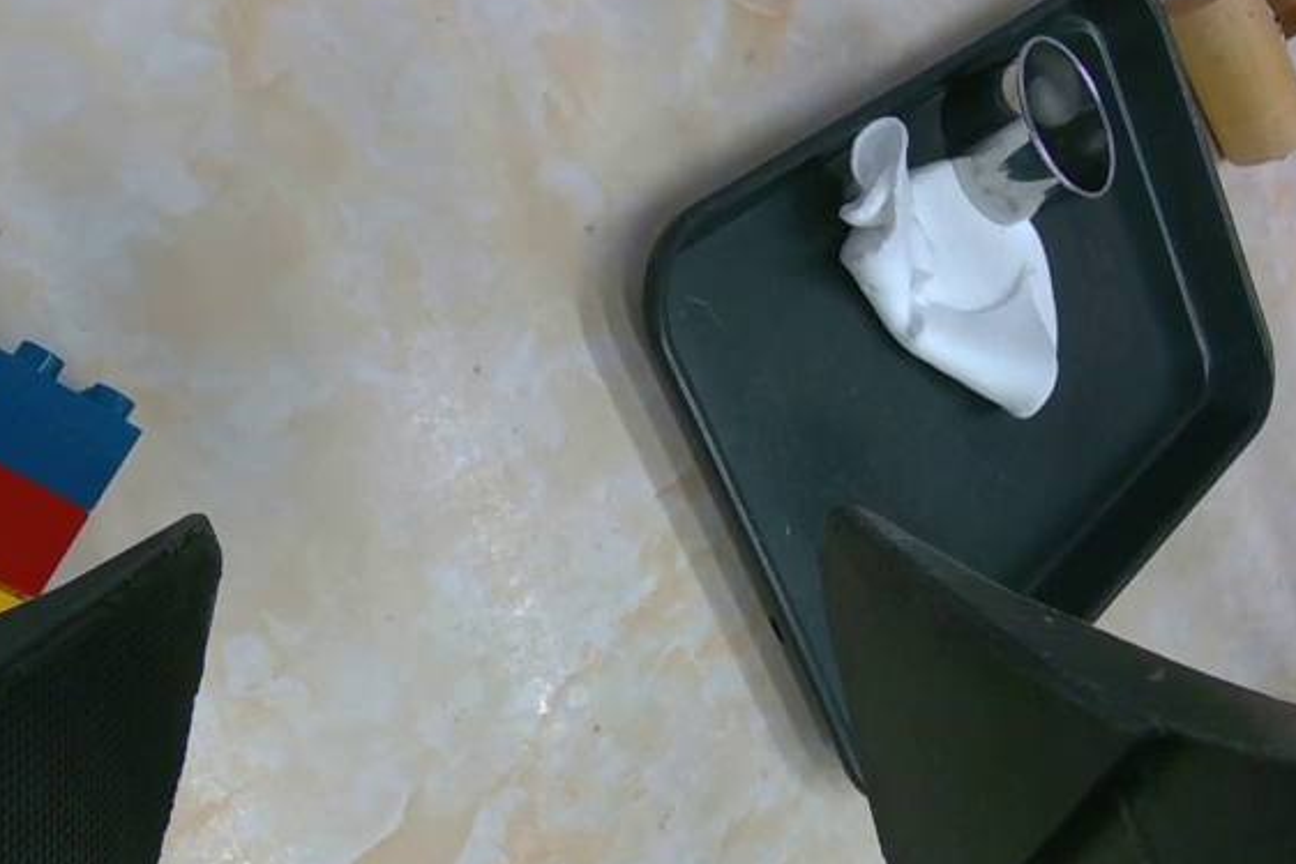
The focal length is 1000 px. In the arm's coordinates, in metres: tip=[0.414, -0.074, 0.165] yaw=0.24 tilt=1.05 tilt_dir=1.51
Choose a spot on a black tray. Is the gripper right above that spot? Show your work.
Black tray: pixel (1050, 498)
Going straight down, the gripper lands at: (282, 521)
Offset right in the picture ≈ 0.348 m
Offset up in the picture ≈ 0.009 m
Picture right, in the arm's axes = (cos(yaw), sin(yaw)) = (cos(0.24), sin(0.24)) = (0.971, 0.238)
Picture up, in the arm's axes = (-sin(yaw), cos(yaw)) = (-0.238, 0.971)
Move = offset right × picture right + offset up × picture up = 0.348 × (0.971, 0.238) + 0.009 × (-0.238, 0.971) = (0.336, 0.092) m
Target = tip + move = (0.414, -0.074) + (0.336, 0.092) = (0.750, 0.018) m
Distance to move = √(0.336² + 0.092²) = 0.348 m
Lined up (within 0.02 m)? 0.348 ≥ 0.02, so no
